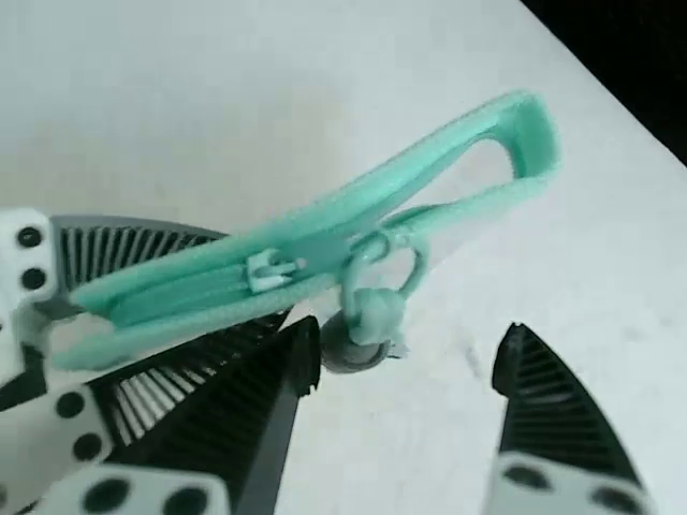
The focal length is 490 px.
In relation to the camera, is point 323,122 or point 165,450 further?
point 323,122

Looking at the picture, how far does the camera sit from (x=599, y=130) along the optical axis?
1.343 feet

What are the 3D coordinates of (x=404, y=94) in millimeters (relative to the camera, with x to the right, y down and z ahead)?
(53, -124, 388)

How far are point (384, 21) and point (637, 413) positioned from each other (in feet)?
1.166

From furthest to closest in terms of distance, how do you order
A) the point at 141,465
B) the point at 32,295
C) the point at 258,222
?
1. the point at 258,222
2. the point at 32,295
3. the point at 141,465

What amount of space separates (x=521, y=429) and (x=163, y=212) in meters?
0.289

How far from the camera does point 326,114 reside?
1.221 feet

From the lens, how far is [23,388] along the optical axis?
122mm

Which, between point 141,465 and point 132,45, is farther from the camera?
point 132,45

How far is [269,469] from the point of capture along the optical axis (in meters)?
0.098

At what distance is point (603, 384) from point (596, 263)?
90mm

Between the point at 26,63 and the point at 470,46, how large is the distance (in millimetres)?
340

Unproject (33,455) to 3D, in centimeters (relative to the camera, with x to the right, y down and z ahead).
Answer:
(-7.2, 4.8, 11.5)

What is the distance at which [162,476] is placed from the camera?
76 millimetres

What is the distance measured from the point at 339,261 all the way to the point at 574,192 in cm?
31.5

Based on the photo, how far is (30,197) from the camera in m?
0.314

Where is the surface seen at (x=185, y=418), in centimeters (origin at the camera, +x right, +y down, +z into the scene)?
(-2.9, 3.2, 9.4)

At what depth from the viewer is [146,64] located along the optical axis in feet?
1.174

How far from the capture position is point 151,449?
3.39 inches

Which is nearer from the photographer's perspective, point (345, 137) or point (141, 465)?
point (141, 465)

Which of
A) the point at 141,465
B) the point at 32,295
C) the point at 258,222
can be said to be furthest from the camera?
the point at 258,222

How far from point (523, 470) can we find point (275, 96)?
0.338 meters

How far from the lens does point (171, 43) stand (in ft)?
1.203
